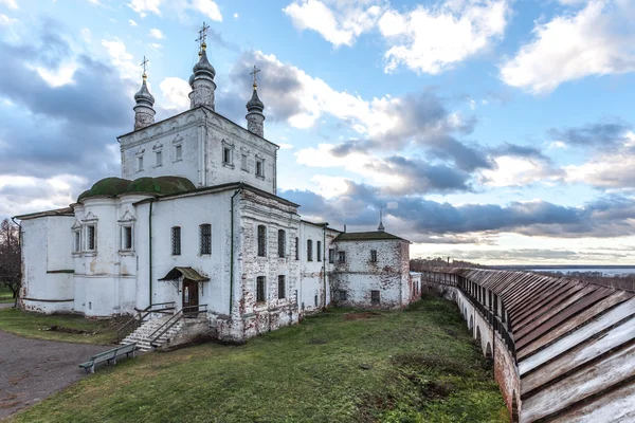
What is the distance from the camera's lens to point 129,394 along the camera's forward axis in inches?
372

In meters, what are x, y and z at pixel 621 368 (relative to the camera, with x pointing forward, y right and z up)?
(2.98, 2.70, -1.40)

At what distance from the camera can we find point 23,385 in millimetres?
10641

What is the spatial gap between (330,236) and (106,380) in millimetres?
20621

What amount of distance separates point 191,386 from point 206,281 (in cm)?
709

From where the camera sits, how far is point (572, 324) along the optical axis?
4746 mm

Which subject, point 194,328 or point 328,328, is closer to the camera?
point 194,328

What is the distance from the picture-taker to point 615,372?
2.98 m

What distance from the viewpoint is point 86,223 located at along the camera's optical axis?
21.1 metres

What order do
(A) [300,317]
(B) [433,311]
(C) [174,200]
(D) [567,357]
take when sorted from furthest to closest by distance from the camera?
1. (B) [433,311]
2. (A) [300,317]
3. (C) [174,200]
4. (D) [567,357]

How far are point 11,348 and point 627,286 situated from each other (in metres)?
21.5

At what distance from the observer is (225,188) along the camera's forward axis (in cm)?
1628

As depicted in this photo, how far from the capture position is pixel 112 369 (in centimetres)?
1205

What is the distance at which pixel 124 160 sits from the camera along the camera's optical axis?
26453 millimetres

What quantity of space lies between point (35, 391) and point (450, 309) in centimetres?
2631

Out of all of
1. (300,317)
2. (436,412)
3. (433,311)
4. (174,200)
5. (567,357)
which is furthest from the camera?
(433,311)

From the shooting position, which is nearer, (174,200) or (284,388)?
(284,388)

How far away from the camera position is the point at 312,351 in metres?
14.1

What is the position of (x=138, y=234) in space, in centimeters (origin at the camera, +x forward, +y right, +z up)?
(1964, -1049, -133)

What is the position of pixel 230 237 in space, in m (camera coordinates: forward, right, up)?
(16.12, -4.19, -1.25)

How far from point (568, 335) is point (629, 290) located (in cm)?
132

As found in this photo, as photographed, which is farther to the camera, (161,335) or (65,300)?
(65,300)

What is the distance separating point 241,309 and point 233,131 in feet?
46.9
